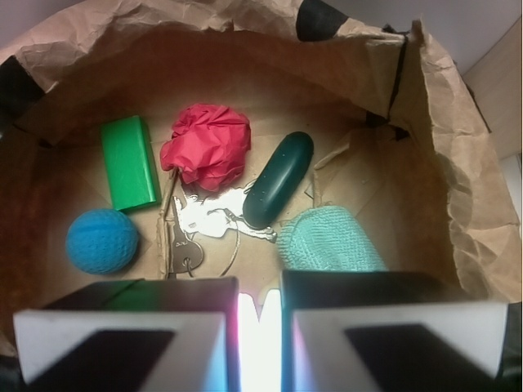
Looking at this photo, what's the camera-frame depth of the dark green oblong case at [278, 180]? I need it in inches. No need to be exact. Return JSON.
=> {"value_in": 7}
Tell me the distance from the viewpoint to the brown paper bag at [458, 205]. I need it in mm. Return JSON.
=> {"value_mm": 86}
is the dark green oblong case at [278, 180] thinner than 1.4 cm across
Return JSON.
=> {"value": false}
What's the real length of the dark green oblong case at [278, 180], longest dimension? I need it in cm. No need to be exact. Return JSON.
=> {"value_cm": 7}
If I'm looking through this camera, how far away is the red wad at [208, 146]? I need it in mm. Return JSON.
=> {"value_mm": 156}
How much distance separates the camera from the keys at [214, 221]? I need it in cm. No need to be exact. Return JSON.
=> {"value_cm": 19}
